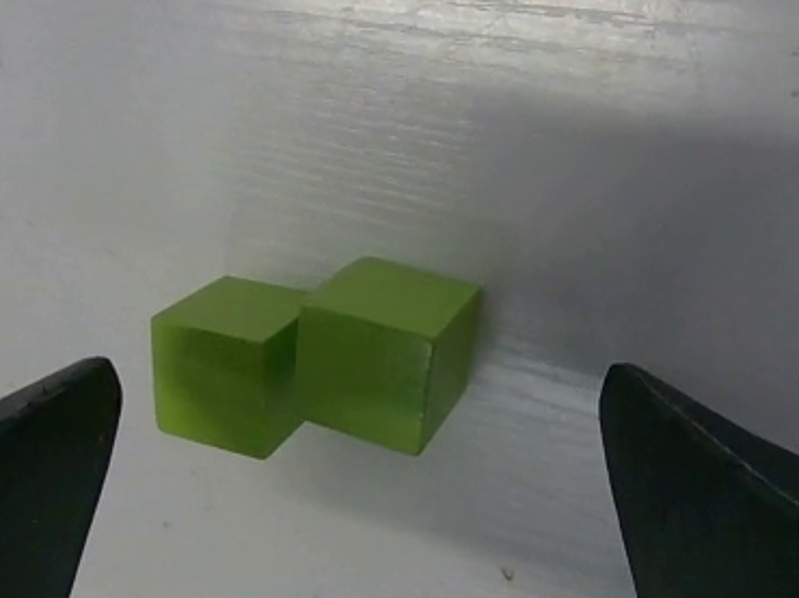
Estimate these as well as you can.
Prompt: To get my fingers lined up with the green cube at (385, 333), which way and how far do I move sideways? (in cm) Format: JSON Positive means right.
Response: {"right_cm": 0.5}

